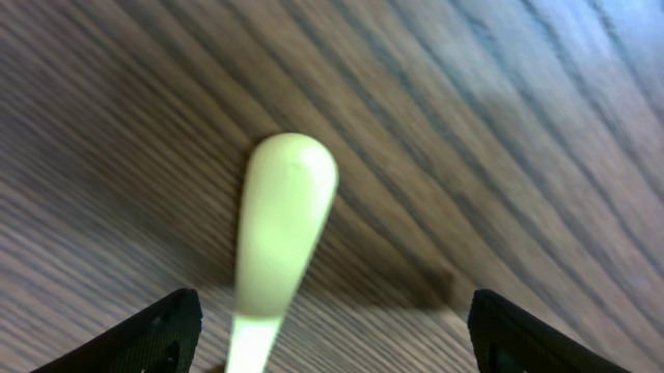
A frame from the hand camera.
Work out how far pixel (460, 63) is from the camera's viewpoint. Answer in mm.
78 millimetres
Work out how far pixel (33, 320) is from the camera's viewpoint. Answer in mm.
117 millimetres
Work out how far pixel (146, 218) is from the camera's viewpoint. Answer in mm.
98 millimetres
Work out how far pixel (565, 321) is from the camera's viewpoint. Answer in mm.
112 millimetres
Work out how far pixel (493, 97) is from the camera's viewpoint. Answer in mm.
81 millimetres
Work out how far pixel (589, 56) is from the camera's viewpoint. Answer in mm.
77 millimetres
